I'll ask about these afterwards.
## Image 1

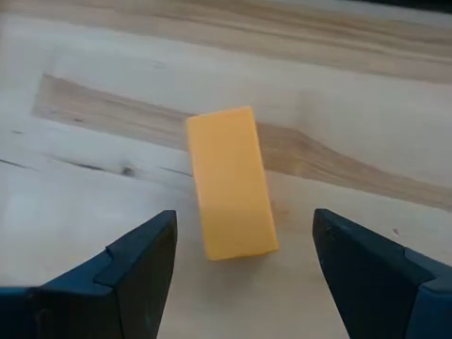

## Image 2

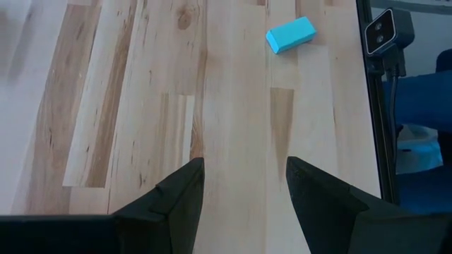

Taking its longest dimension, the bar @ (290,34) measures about 6.6 centimetres.
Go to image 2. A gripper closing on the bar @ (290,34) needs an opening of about 3.4 centimetres.
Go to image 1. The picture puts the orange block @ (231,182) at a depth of 12.5 centimetres.
